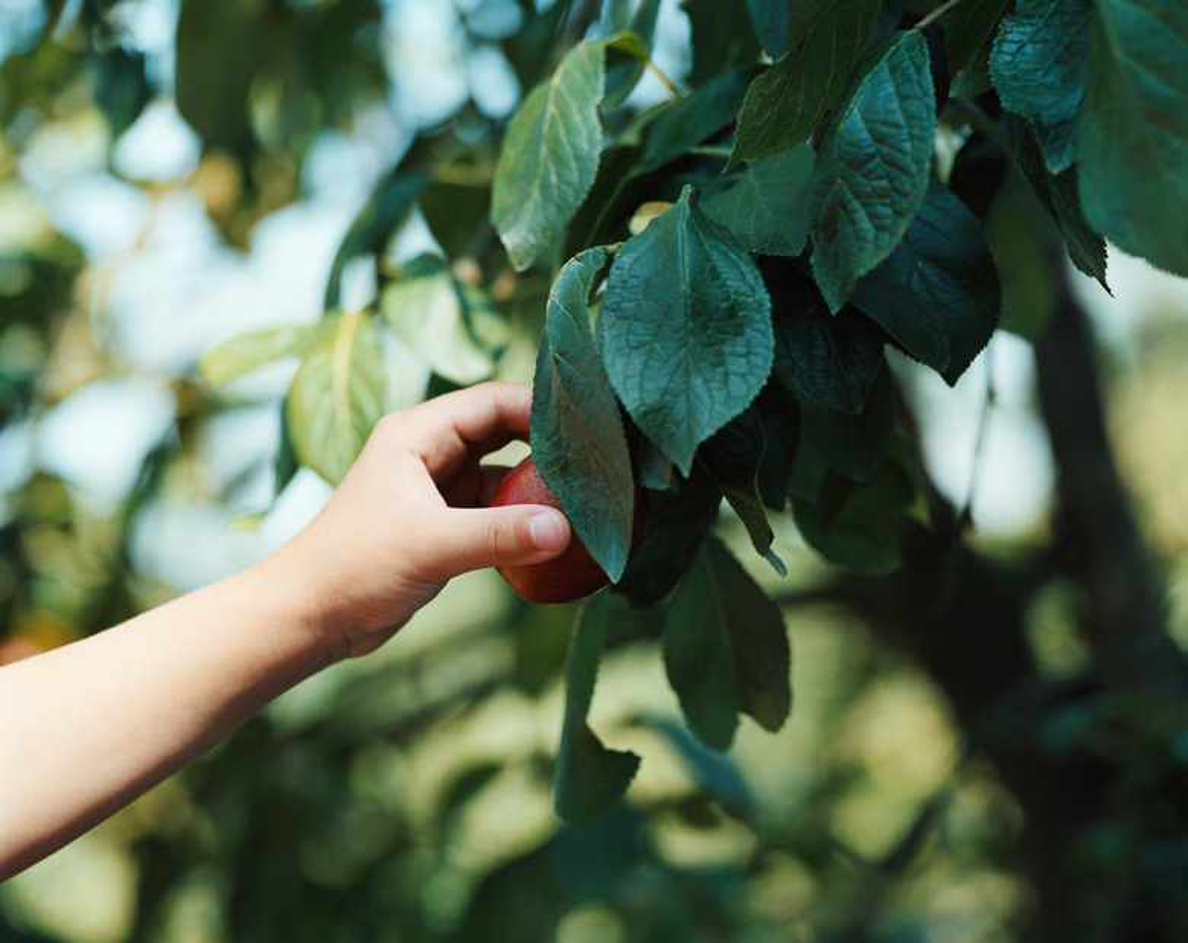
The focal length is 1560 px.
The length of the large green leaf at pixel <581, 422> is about 9.8 centimetres.
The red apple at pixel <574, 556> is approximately 6.1 centimetres in width.
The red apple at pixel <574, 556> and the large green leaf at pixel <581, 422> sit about 8.5 centimetres from each other.
